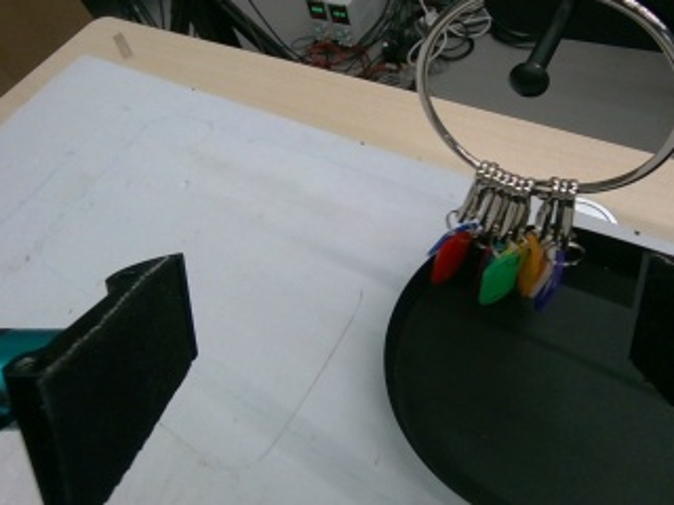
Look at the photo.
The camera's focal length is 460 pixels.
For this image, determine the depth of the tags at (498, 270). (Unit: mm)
It's 235 millimeters away.
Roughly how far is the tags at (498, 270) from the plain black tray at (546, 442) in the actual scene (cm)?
About 9.0 centimeters.
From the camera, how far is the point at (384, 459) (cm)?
Close to 24.1 centimeters.
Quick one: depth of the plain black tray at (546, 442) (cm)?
It's roughly 22.4 centimeters from the lens.
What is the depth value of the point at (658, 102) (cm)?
Its depth is about 109.8 centimeters.
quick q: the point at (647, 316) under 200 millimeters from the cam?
yes
